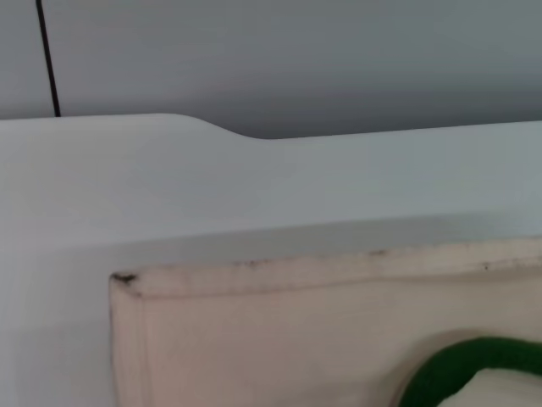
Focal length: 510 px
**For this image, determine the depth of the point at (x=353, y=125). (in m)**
about 0.363 m

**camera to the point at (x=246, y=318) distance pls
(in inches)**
about 7.6 in

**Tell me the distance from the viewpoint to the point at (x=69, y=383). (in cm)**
about 22.2 cm

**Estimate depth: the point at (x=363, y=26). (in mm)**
about 285 mm

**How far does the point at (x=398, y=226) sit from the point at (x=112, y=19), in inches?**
about 7.4 in

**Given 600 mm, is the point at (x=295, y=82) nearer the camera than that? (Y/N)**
Y

